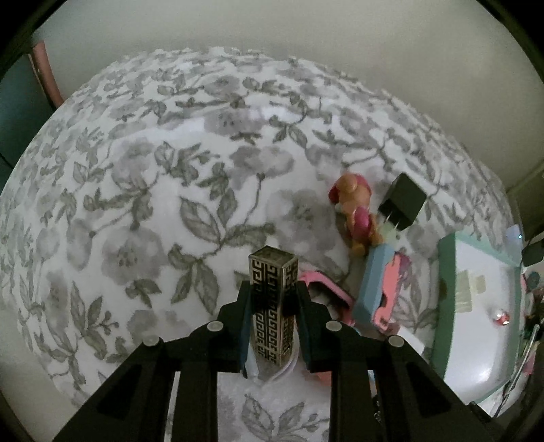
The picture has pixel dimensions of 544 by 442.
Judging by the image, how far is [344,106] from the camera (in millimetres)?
262

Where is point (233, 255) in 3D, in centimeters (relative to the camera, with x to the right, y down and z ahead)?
(-3.1, 1.8, 16.8)

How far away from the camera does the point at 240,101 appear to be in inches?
9.52

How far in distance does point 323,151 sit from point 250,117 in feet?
0.32

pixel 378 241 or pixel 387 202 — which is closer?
pixel 378 241

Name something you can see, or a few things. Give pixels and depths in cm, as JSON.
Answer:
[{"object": "tall gold-and-black patterned block", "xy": [274, 289], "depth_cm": 10.3}]

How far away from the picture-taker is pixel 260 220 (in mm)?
181

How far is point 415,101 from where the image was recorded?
32.4 cm

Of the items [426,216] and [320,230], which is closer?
[320,230]

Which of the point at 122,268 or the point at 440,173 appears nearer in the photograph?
the point at 122,268

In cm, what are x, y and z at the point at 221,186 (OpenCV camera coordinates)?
(-4.7, -4.5, 19.0)

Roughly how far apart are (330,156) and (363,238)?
109 millimetres

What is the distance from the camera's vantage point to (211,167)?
196mm

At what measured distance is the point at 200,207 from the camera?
0.589 ft

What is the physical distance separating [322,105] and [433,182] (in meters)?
0.20

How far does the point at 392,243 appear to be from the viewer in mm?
166

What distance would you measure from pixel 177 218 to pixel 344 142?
20.7cm

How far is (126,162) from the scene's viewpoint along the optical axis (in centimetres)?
19.0
